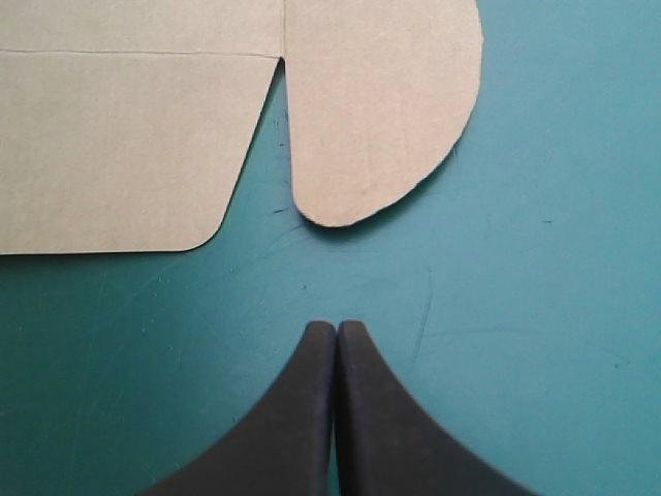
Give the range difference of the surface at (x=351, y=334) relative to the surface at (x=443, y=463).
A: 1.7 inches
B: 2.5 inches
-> A
